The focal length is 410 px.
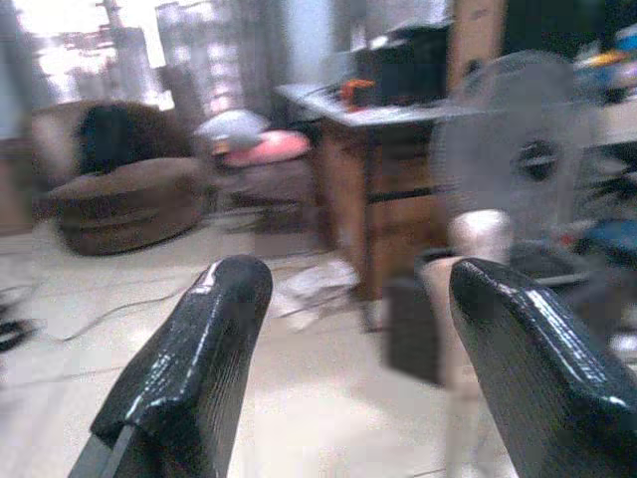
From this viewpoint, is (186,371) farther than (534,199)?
No

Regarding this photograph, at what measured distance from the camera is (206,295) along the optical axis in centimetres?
7.4

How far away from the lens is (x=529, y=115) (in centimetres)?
91.3

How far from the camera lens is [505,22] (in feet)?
3.313

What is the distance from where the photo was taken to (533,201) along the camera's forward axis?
0.946 m

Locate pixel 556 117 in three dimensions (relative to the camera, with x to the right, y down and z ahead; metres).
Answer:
(0.541, -0.280, 0.935)

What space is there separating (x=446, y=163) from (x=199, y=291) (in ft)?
2.936

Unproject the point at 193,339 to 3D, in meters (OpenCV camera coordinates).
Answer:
(-0.021, 0.016, 0.066)

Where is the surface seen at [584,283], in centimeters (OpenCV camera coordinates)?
(63.3, 10.8, 97.8)

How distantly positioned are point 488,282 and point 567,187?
3.388 feet

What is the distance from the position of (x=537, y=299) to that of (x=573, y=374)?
0.016 m

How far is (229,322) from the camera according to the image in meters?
0.072

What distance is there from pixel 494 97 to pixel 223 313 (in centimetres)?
96.1

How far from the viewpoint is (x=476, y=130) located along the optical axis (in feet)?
2.941

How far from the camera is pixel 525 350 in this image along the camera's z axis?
69 mm

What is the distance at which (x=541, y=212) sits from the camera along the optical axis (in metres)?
0.960

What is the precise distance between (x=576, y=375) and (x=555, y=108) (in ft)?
3.454

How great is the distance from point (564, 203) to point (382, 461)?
73.5cm

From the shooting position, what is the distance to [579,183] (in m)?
0.968
